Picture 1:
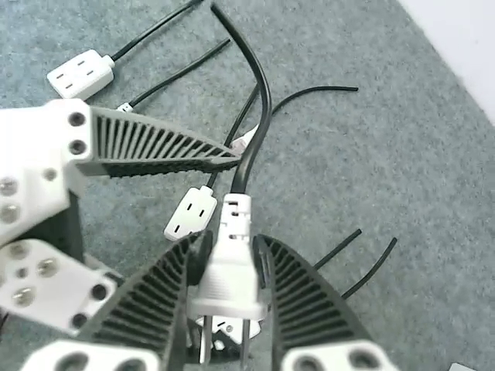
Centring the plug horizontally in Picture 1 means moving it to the right.
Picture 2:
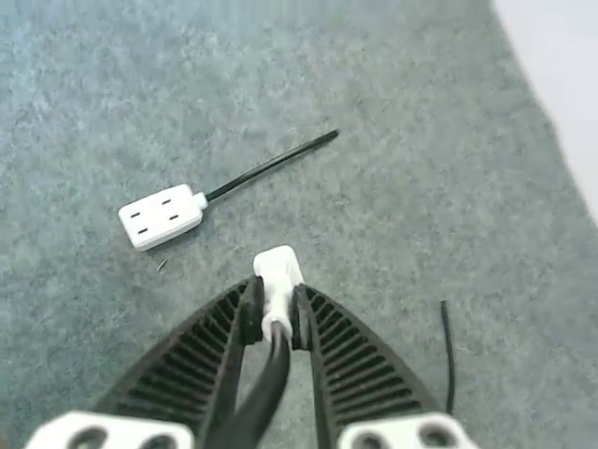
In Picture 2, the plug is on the left.
